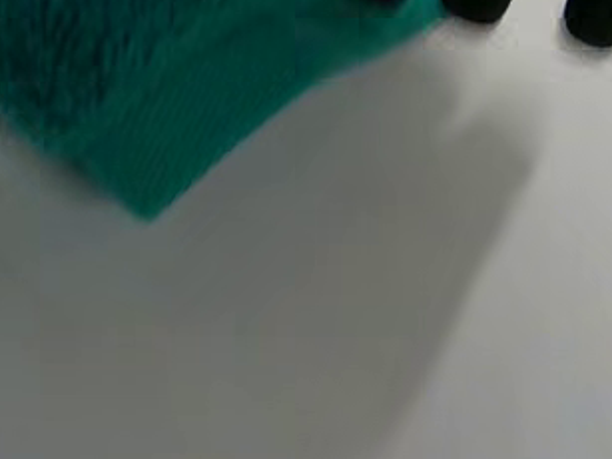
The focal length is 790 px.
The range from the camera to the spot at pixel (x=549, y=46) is 228 millimetres.
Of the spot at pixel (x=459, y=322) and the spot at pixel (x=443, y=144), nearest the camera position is the spot at pixel (x=459, y=322).
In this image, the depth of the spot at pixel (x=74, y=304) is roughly 114 millimetres.
